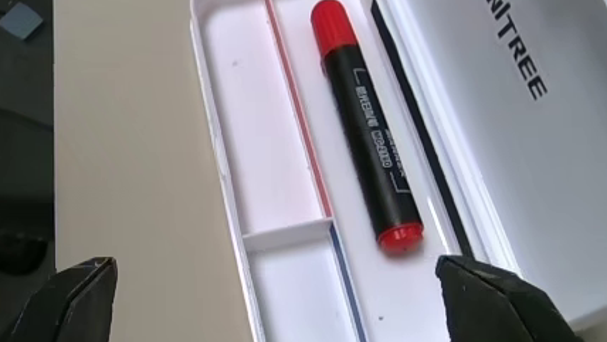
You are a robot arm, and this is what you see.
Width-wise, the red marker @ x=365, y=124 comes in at 16 mm.
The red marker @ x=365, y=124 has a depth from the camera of 229 mm.
